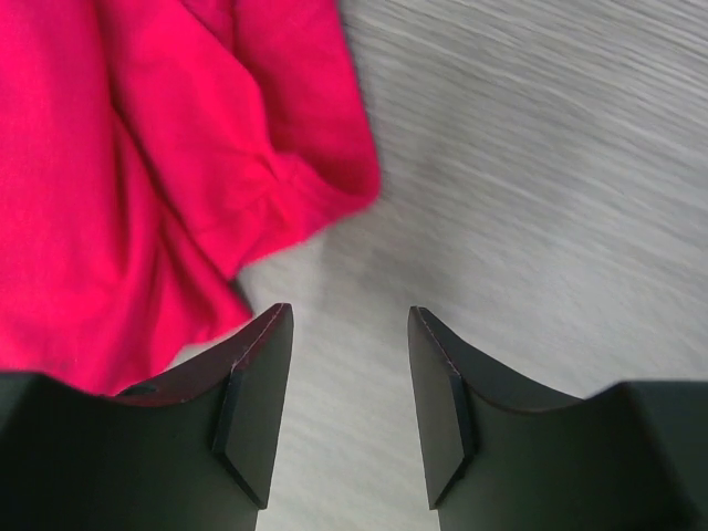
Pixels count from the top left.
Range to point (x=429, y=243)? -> 17.5cm
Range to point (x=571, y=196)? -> 16.1cm
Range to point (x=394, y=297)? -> 18.4cm
